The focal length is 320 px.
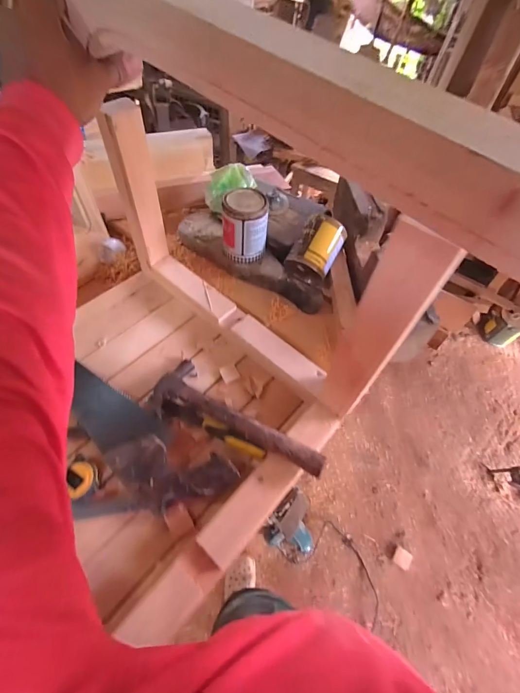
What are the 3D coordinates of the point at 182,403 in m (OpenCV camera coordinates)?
(-0.143, 0.106, 0.603)

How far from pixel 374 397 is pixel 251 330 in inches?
47.89

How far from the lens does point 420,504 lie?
142.0 centimetres

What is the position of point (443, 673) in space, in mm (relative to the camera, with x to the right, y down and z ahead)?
(634, 1132, 1122)

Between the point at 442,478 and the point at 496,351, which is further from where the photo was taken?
the point at 496,351

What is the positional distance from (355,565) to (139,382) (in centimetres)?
118.8

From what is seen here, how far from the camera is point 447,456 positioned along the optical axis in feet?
5.14

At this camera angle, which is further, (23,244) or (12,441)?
(23,244)

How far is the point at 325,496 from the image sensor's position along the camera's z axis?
140.7 centimetres

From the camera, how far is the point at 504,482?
58.25 inches

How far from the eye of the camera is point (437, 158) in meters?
0.17

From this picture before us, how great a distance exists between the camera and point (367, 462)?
1.51 meters

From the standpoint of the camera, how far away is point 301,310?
30.15 inches

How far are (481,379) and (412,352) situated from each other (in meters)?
1.50

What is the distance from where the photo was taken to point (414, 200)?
18.8 centimetres

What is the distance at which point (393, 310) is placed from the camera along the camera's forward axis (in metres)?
0.36

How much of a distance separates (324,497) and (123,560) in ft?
3.58

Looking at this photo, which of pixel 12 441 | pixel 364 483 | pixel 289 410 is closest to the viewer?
pixel 12 441

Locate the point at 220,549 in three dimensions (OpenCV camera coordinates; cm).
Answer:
(-5.6, 29.0, 46.4)

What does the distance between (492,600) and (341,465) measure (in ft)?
2.35

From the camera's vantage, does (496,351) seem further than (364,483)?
Yes

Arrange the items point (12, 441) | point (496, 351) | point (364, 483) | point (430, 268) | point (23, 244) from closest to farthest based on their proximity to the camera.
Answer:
1. point (12, 441)
2. point (23, 244)
3. point (430, 268)
4. point (364, 483)
5. point (496, 351)

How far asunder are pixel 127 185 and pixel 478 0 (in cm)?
207.2
